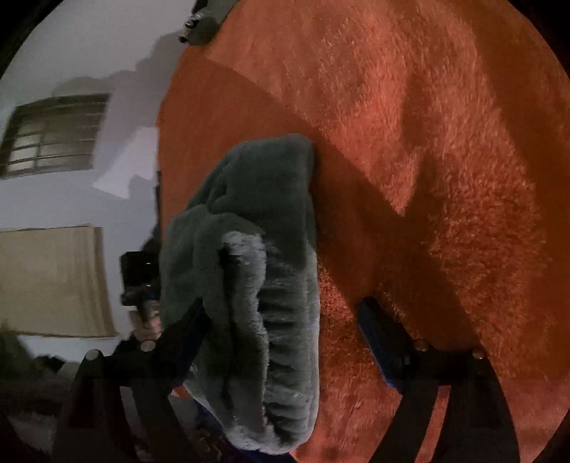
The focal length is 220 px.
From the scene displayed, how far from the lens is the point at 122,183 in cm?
99.7

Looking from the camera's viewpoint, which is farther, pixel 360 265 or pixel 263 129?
pixel 263 129

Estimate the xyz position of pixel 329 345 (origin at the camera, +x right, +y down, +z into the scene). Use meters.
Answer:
(0.028, 0.064, 0.121)

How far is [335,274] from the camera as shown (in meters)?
0.118

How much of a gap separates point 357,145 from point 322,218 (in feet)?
0.150

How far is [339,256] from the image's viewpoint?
0.379 feet

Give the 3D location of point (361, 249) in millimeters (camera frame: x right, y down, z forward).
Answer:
(38, 4, 105)

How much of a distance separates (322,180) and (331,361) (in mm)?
109

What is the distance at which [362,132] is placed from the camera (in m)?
0.094

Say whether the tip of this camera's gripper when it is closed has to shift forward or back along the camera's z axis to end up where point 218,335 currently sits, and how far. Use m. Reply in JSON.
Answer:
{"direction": "back", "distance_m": 0.024}

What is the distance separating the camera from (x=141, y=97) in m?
0.953

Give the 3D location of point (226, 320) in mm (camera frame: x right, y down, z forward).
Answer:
(-30, 40, 105)

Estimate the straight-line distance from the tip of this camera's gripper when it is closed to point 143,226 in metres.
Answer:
1.278

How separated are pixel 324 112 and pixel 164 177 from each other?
80.0 centimetres

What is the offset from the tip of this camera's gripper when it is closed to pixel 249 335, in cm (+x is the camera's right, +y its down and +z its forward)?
(-1.9, 1.2, -2.4)

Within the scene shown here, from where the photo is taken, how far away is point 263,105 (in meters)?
0.160

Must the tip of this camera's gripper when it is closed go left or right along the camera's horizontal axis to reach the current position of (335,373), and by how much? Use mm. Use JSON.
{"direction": "right", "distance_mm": 31}

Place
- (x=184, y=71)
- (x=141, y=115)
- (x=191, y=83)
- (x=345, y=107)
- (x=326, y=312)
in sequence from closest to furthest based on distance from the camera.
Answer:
(x=345, y=107), (x=326, y=312), (x=191, y=83), (x=184, y=71), (x=141, y=115)

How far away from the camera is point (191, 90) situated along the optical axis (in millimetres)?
388

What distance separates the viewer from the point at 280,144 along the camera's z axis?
0.120 m

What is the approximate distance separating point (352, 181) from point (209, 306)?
0.317ft

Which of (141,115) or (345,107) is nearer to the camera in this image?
(345,107)

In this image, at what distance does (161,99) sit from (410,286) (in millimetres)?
1618

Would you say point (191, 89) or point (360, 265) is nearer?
point (360, 265)

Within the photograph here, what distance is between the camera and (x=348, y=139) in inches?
3.99

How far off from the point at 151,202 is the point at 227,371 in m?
1.304

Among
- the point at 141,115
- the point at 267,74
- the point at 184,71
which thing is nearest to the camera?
the point at 267,74
